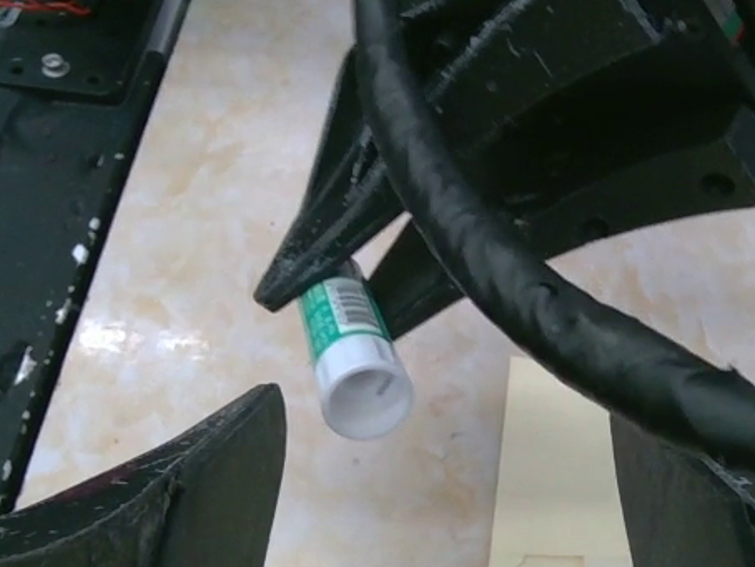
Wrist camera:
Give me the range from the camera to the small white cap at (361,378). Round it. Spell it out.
Six inches.

